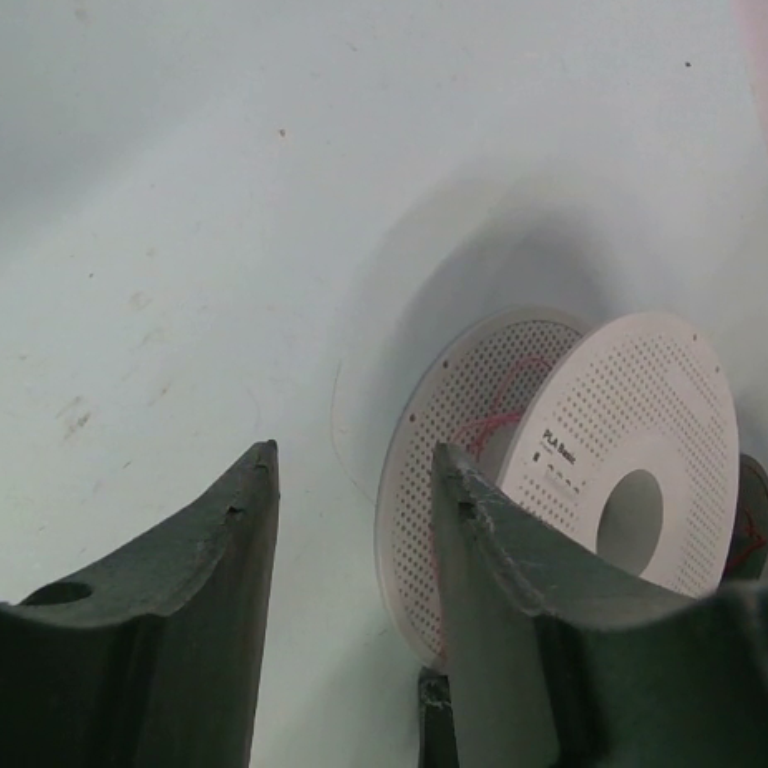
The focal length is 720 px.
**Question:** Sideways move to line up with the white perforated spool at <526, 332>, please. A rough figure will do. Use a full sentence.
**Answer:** For the fingers to line up with the white perforated spool at <526, 332>, the hand should shift 8 cm right.

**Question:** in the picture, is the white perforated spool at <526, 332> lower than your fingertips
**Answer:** No.

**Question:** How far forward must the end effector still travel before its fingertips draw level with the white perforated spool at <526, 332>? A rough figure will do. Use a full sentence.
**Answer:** The fingertips would draw level with the white perforated spool at <526, 332> after a forward move of 17 cm.

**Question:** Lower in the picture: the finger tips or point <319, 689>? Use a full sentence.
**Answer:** In the picture, point <319, 689> appears lower than the finger tips.

